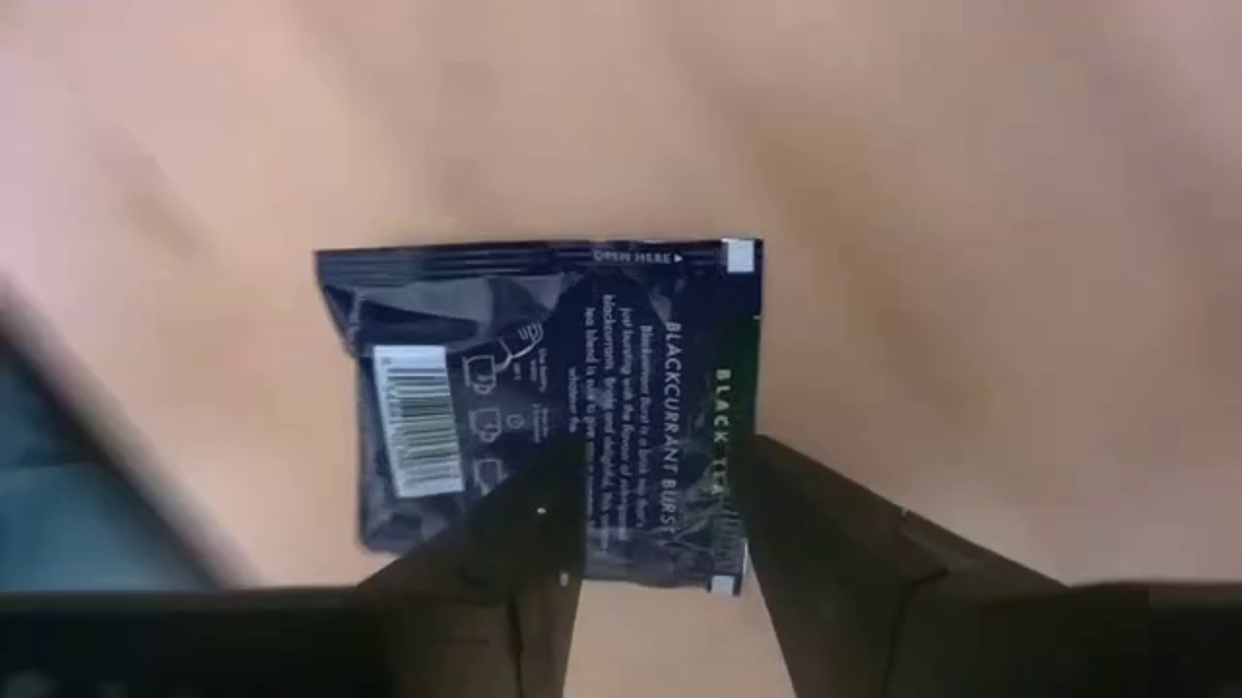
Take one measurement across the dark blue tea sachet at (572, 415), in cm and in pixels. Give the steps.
Real size ≈ 6.1 cm
Opposite edges: (359, 415), (753, 415)
Apparent size = 753 − 359 = 394 px
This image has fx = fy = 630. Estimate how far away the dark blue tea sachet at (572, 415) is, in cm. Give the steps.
Distance from the camera = focal length × real size / apparent size = 630 × 6.1 / 394 = 9.8 cm
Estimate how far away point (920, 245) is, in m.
0.08
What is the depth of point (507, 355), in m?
0.09
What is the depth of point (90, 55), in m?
0.09
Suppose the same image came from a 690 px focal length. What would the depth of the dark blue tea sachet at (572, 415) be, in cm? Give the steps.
Distance from the camera = focal length × real size / apparent size = 690 × 6.1 / 394 = 10.7 cm
